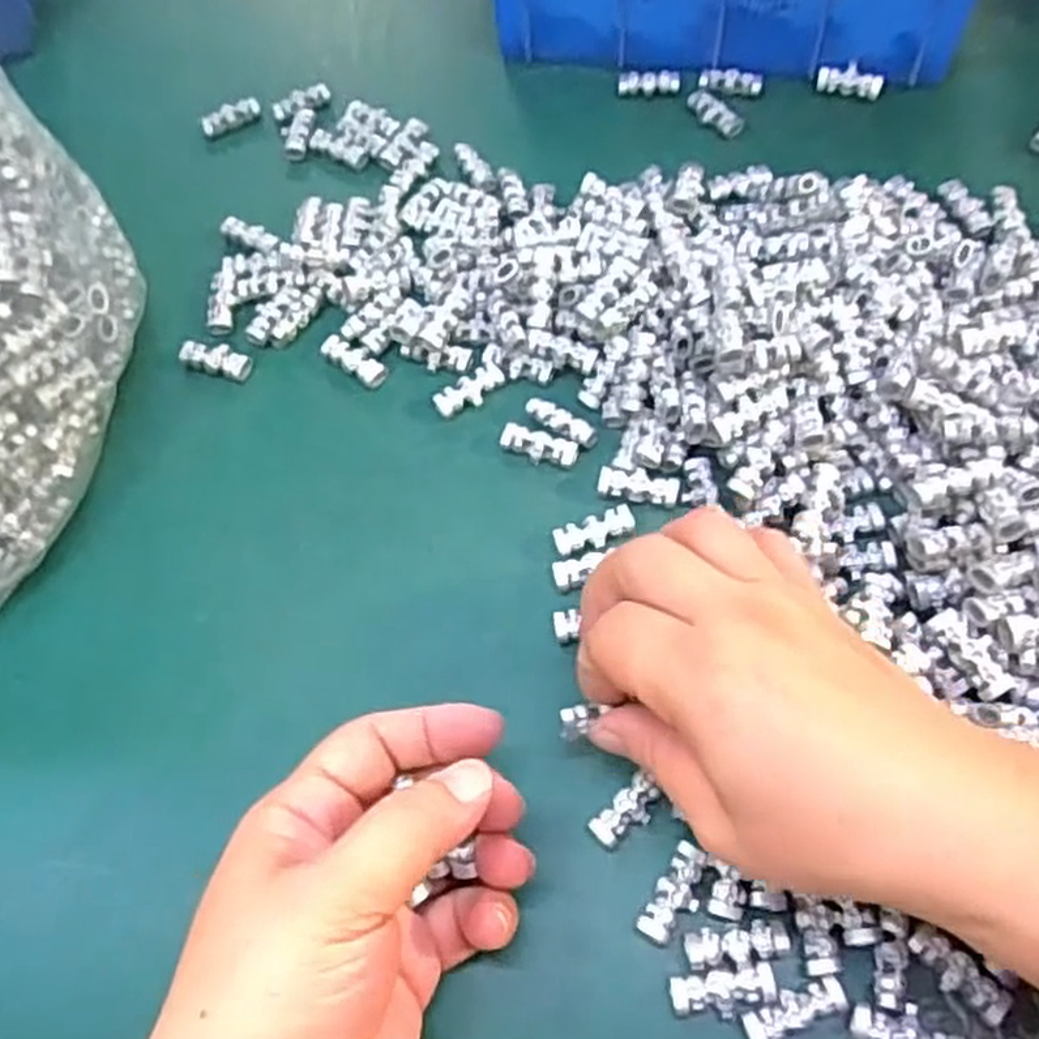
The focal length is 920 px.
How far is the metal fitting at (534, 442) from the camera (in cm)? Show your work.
Endpoints: (501, 431), (577, 461)
Actual span ≈ 3.2 cm
Span in the image = √((577 − 501)² + (461 − 431)²) = 82 px
Depth = focal length × actual span ÷ span in the image = 920 × 3.2 ÷ 82 = 35.9 cm
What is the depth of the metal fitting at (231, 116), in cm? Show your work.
Endpoints: (201, 128), (260, 106)
Actual span ≈ 3.2 cm
Span in the image = √((260 − 201)² + (128 − 106)²) = 63 px
Depth = focal length × actual span ÷ span in the image = 920 × 3.2 ÷ 63 = 46.7 cm
